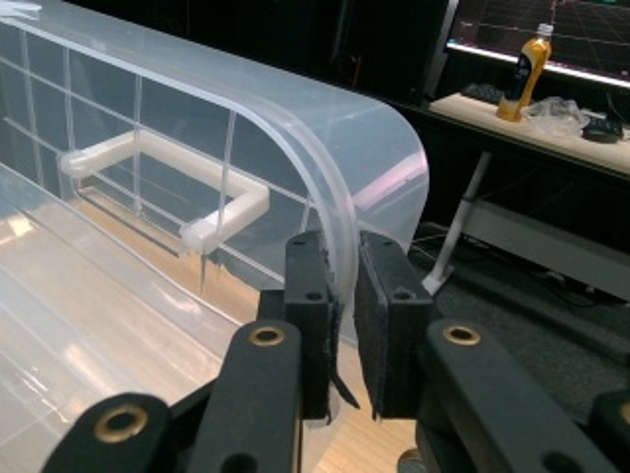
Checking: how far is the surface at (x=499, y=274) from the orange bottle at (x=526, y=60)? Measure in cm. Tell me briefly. Around 105 cm.
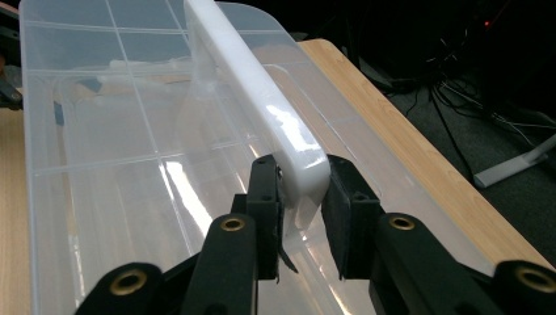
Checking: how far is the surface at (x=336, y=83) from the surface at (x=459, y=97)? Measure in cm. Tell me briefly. Around 149 cm.
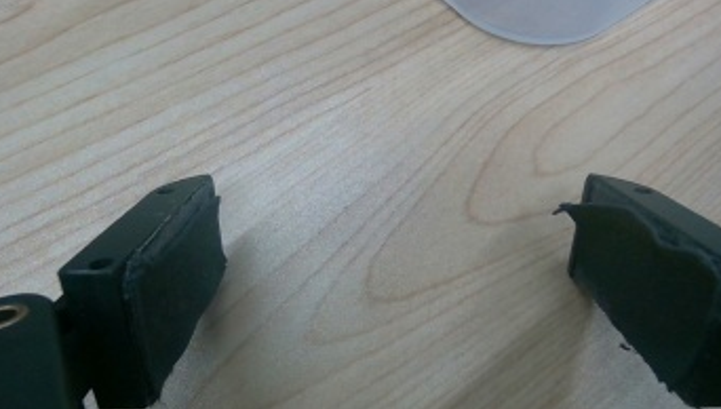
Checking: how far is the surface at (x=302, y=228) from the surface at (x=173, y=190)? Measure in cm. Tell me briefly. Around 3 cm.
